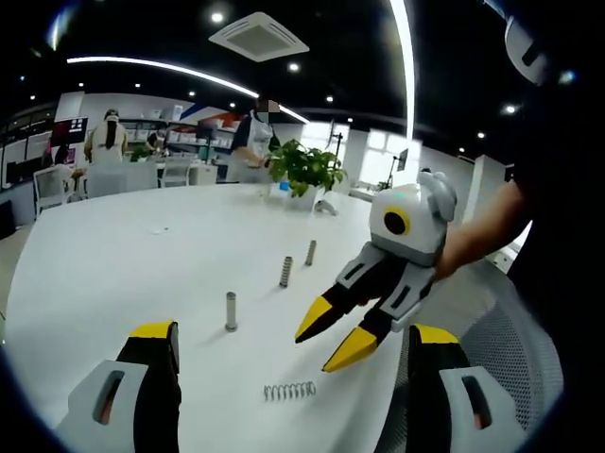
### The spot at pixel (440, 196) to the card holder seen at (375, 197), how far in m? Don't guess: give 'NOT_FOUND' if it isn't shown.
NOT_FOUND

### Give a pixel on a spring, and its distance along the optical axis in m. Don't guess: give 'NOT_FOUND' if it isn't shown.
(290, 389), 0.16 metres

